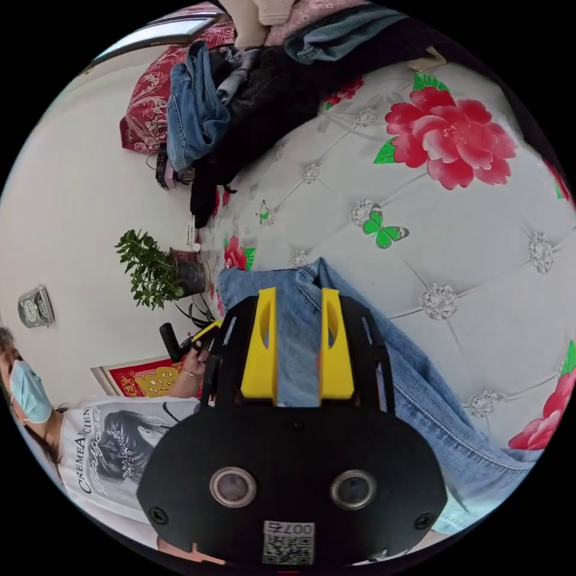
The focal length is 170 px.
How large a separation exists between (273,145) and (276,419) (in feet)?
1.49

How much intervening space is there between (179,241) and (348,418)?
138.0 centimetres

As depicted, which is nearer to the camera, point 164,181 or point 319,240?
point 319,240

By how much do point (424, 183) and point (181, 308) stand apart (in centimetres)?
141.6

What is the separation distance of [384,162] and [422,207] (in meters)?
0.07

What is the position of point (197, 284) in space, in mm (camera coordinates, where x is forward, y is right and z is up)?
(807, -486, 54)

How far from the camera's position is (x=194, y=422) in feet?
0.14

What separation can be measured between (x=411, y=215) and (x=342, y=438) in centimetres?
19.3

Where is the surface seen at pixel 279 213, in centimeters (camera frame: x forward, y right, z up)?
(31.0, -2.2, 15.8)

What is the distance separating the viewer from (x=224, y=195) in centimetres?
55.5

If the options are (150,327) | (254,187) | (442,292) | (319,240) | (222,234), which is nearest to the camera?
(442,292)

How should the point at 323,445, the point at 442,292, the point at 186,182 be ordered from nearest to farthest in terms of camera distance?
the point at 323,445, the point at 442,292, the point at 186,182

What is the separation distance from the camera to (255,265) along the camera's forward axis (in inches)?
16.21

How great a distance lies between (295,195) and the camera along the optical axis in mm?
268

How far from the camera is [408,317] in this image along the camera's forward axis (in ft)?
0.50

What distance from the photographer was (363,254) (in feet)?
0.62

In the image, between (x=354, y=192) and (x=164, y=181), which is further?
(x=164, y=181)

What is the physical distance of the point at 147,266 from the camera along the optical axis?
2.143 ft

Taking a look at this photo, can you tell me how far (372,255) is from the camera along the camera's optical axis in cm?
18.0

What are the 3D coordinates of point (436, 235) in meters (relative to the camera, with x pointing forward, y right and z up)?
(0.121, 0.141, 0.057)

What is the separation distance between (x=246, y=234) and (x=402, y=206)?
1.261 feet

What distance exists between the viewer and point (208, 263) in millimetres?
846

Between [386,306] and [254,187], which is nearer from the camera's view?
[386,306]
